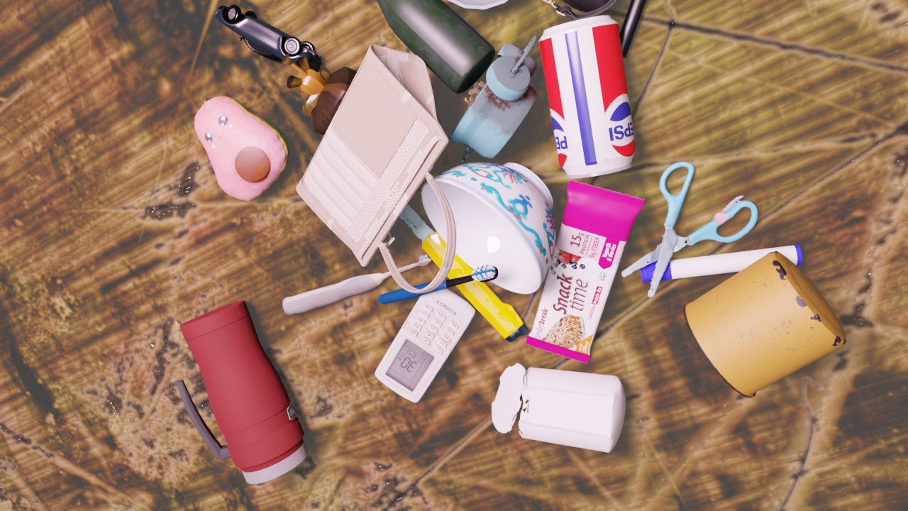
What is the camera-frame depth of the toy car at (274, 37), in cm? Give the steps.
Edges: (216, 11), (323, 68)
Physical span across the view ~ 12.3 cm
Span in the image = sqrt((323 - 216)**2 + (68 - 11)**2) = 121 px
Focal length ~ 650 px
Distance = focal length * physical span / span in the image = 650 * 12.3 / 121 = 66.1 cm
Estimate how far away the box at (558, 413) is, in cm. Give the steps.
Edges: (495, 395), (624, 416)
Physical span across the view ~ 13.4 cm
Span in the image = sqrt((624 - 495)**2 + (416 - 395)**2) = 131 px
Distance = focal length * physical span / span in the image = 650 * 13.4 / 131 = 66.5 cm
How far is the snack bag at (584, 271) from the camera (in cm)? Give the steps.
Edges: (607, 189), (556, 354)
Physical span across the view ~ 17.0 cm
Span in the image = sqrt((607 - 556)**2 + (354 - 189)**2) = 173 px
Distance = focal length * physical span / span in the image = 650 * 17.0 / 173 = 63.9 cm
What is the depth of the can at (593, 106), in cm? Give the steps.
Edges: (577, 19), (599, 175)
Physical span across the view ~ 14.2 cm
Span in the image = sqrt((599 - 577)**2 + (175 - 19)**2) = 158 px
Distance = focal length * physical span / span in the image = 650 * 14.2 / 158 = 58.4 cm
